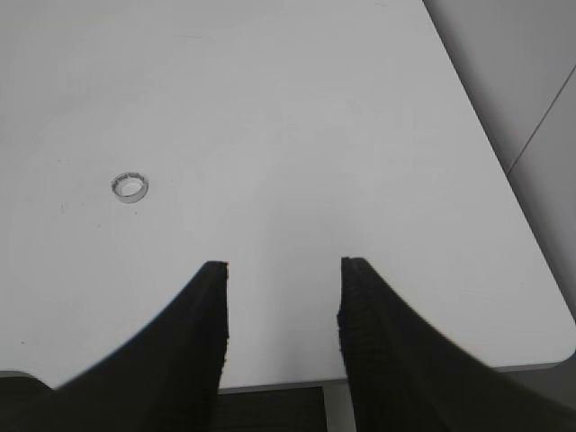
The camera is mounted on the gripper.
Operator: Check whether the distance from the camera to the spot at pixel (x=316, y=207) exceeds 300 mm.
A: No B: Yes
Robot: B
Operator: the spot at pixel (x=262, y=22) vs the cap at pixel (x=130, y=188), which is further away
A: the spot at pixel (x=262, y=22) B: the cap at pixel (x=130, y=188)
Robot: A
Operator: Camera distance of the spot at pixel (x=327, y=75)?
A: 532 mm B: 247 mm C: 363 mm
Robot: A
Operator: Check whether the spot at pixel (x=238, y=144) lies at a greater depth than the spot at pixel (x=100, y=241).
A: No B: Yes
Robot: B
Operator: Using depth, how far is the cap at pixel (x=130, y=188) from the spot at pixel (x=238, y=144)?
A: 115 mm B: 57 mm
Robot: A
